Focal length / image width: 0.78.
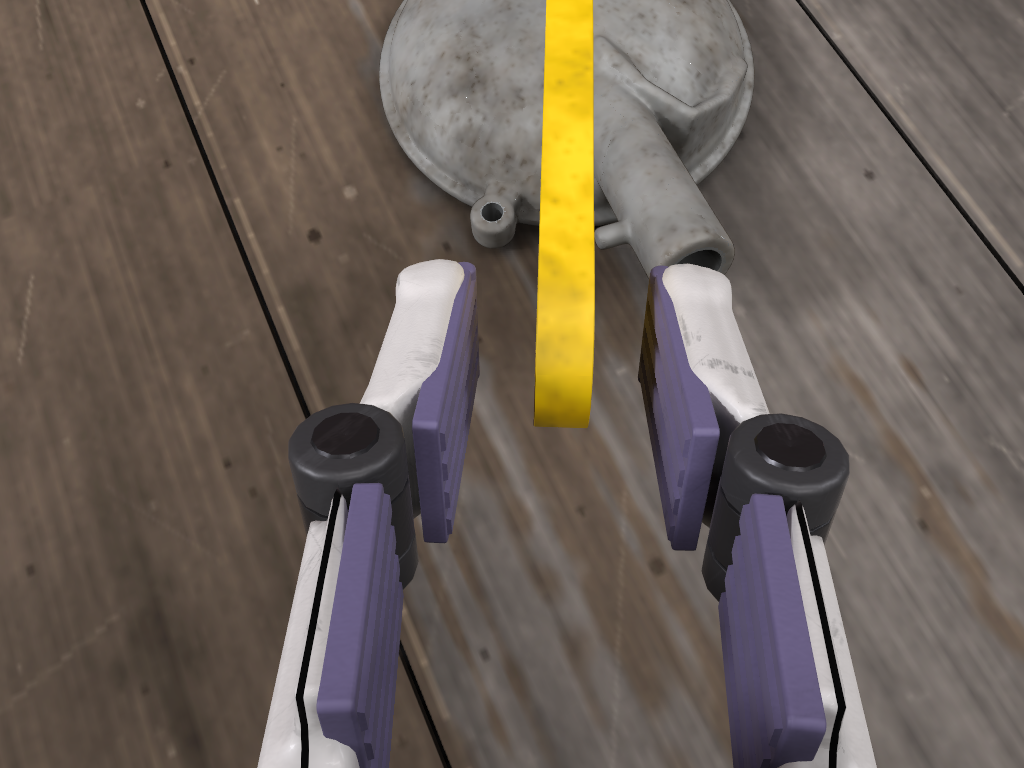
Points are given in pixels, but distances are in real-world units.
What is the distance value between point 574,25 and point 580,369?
0.071 m

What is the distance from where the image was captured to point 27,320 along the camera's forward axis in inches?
10.70

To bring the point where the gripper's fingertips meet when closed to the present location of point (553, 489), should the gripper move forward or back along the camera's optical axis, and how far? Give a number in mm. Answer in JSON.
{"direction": "forward", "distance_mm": 111}

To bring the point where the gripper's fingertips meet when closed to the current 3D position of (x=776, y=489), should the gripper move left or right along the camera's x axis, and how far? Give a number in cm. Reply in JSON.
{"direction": "right", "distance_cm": 2.3}

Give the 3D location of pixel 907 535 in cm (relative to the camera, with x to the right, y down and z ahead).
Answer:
(11.8, 4.5, 24.0)

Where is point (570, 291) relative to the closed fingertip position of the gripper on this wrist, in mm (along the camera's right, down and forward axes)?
(1, -12, -9)

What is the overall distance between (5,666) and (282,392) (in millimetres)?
110

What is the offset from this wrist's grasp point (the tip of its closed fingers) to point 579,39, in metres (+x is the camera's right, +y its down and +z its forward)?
(0.004, -0.062, 0.015)

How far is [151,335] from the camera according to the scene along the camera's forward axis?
0.269m

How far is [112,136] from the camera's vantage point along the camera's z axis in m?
0.297

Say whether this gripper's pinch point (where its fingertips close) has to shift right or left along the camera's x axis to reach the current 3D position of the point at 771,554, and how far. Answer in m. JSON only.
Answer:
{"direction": "right", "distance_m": 0.020}

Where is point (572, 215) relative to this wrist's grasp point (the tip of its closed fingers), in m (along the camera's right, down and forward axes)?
(0.002, -0.026, -0.002)

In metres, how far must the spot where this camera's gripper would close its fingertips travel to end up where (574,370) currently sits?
0.010

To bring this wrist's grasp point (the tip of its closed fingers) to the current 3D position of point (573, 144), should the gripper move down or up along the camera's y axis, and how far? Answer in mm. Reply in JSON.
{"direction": "up", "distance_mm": 39}

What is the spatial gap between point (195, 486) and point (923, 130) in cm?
27.7

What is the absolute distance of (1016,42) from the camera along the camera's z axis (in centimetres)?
30.2

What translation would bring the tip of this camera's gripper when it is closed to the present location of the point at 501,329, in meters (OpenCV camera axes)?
(-0.012, -0.015, 0.130)

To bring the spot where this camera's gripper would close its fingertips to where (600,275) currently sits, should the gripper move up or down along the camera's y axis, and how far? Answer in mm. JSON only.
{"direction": "up", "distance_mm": 34}

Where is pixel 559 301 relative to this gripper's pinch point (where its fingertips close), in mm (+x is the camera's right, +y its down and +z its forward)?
(-1, -10, -9)

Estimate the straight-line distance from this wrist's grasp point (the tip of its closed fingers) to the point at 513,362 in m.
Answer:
0.127
